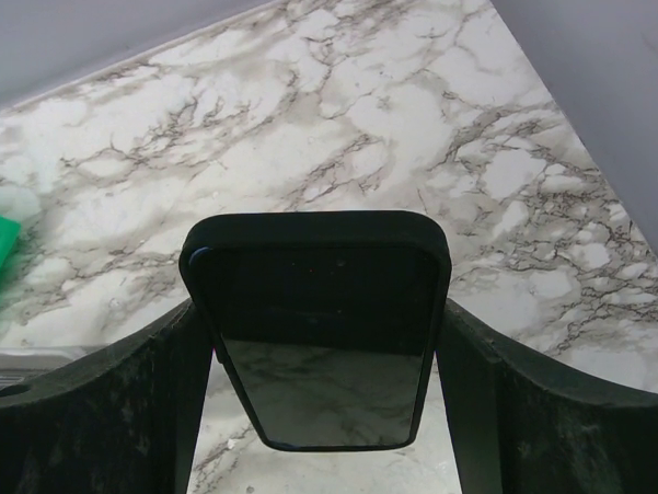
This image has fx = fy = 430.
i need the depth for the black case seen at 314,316 Around 13 cm.
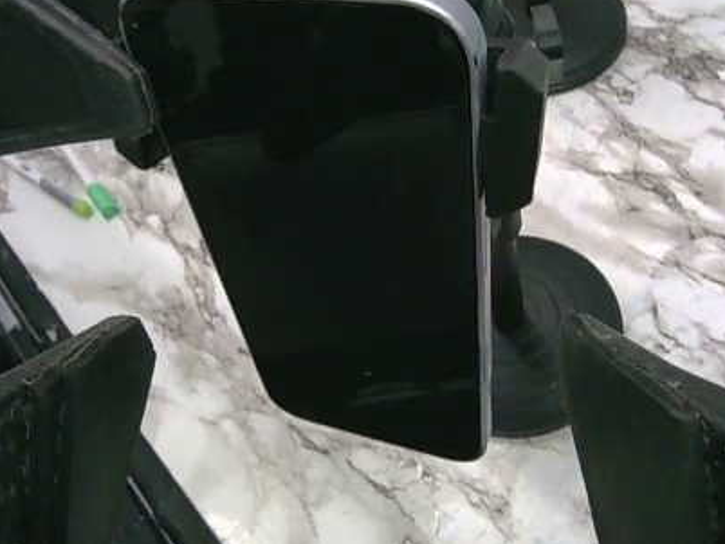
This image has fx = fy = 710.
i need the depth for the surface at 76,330 Around 47 cm.
